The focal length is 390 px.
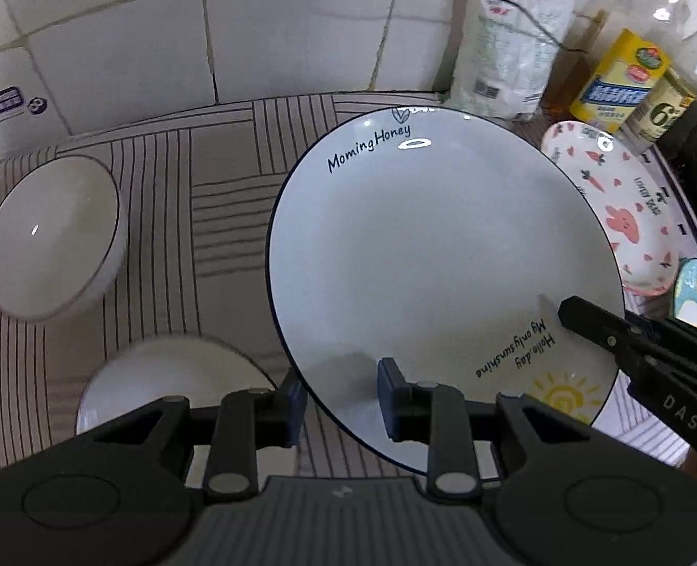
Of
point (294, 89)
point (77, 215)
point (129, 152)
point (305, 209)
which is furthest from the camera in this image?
point (294, 89)

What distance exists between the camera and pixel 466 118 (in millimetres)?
194

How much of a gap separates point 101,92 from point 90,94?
0.01m

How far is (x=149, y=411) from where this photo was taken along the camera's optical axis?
0.08m

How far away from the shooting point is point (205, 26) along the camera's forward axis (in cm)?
23.5

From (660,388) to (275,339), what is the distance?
22.0cm

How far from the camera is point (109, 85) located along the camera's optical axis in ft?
0.82

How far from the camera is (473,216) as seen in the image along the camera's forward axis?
0.19 m

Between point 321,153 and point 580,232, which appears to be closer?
point 321,153

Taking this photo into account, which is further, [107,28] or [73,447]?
[107,28]

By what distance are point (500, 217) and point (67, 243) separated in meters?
0.28

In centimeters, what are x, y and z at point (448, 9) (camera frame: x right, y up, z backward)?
(8.8, 23.6, -26.8)

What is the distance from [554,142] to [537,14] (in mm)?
128

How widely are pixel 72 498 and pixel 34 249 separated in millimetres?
245

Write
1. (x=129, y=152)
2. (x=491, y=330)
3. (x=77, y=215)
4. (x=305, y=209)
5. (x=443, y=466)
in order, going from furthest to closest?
(x=129, y=152), (x=77, y=215), (x=491, y=330), (x=305, y=209), (x=443, y=466)

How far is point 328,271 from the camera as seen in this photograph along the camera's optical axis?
0.16 m

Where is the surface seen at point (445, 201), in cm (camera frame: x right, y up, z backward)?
(4.8, 4.1, -18.9)

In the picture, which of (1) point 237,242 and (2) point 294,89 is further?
(2) point 294,89

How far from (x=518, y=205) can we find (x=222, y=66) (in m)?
0.25

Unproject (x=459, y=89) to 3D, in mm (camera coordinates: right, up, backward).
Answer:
(105, 182, -327)

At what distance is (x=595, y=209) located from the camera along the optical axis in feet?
1.08

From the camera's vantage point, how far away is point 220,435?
77 mm

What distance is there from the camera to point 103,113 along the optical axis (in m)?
0.27
